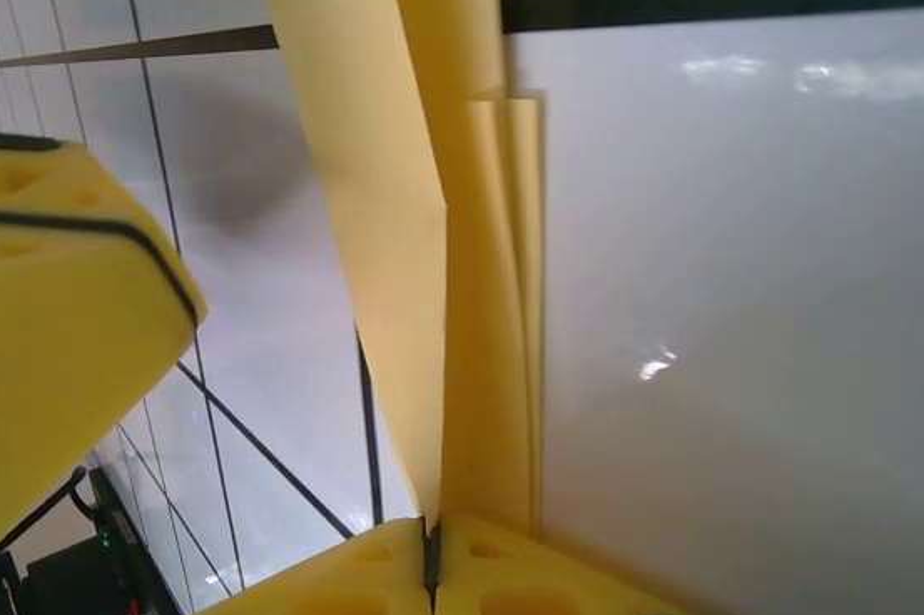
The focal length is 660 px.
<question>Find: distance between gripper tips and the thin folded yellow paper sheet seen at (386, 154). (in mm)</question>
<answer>around 56 mm</answer>
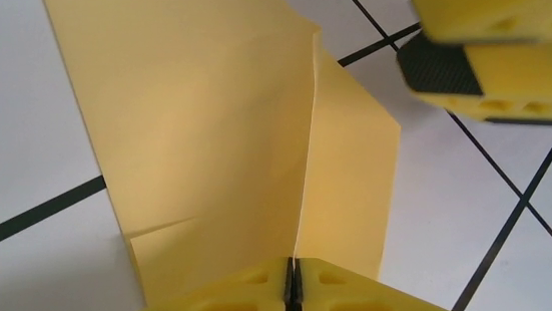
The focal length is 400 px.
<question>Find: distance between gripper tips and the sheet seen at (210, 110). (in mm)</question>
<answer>around 64 mm</answer>
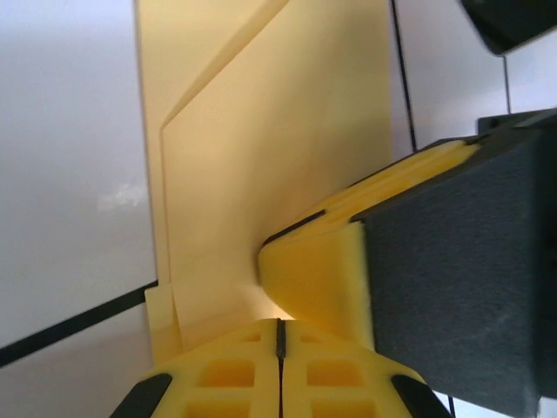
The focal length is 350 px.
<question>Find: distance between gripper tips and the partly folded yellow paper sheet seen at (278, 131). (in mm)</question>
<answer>around 60 mm</answer>
